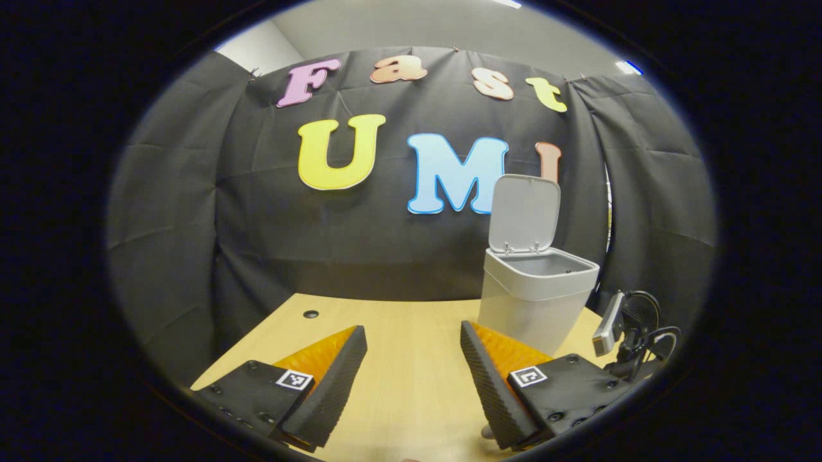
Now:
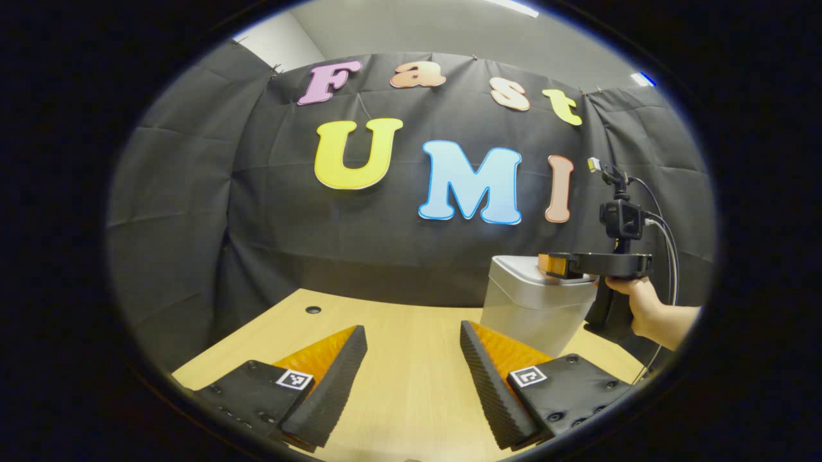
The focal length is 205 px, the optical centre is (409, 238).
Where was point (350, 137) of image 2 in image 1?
[333, 136]
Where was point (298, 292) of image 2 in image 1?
[294, 297]
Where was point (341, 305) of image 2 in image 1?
[339, 307]
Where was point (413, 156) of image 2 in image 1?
[398, 151]
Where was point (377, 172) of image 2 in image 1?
[362, 170]
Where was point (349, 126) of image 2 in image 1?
[330, 125]
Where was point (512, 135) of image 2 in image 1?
[498, 124]
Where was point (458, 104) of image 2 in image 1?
[441, 96]
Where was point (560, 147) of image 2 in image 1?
[546, 134]
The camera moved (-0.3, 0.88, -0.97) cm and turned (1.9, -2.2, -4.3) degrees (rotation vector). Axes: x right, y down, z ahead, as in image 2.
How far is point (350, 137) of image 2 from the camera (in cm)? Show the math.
In image 1: (333, 136)
Lens distortion: too large to triangulate
Estimated depth ≈ 64.7 cm
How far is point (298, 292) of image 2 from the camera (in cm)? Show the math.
In image 1: (294, 297)
Lens distortion: too large to triangulate
Estimated depth ≈ 72.5 cm
